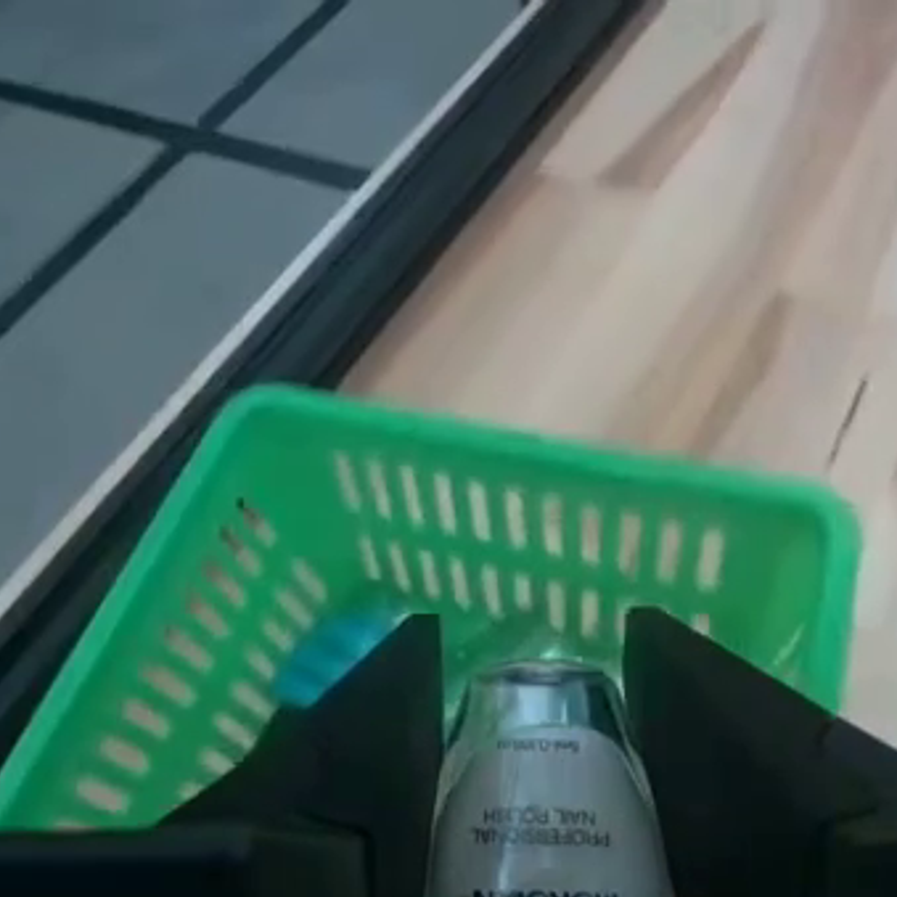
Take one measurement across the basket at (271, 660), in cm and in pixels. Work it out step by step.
Actual size ≈ 12.8 cm
Edges: (91, 623), (846, 500)
Size in pixels = √((846 - 91)² + (623 - 500)²) = 765 px
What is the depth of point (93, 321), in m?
1.67
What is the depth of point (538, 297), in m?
0.25
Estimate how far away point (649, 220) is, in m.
0.26
